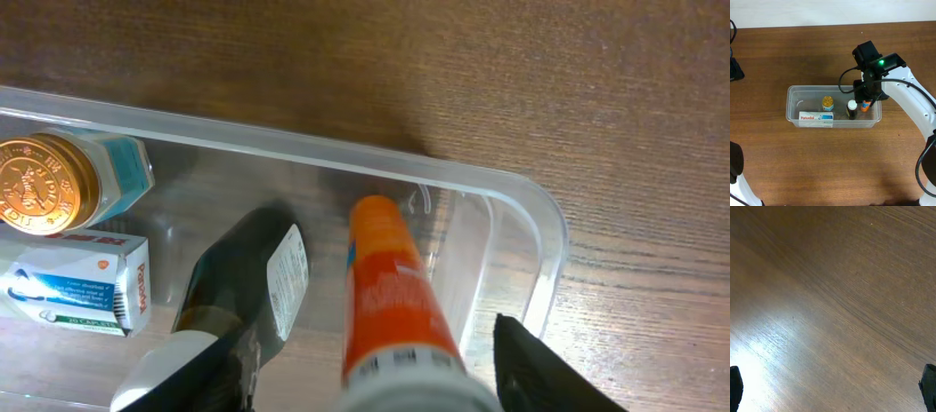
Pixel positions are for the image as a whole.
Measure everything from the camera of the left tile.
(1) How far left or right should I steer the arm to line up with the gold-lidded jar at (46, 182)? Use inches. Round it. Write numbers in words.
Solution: Left by five inches
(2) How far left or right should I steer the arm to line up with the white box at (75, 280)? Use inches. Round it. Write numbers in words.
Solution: Left by five inches
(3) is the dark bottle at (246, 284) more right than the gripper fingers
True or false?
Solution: False
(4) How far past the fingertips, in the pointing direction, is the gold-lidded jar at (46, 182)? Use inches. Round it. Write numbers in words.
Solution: Two inches
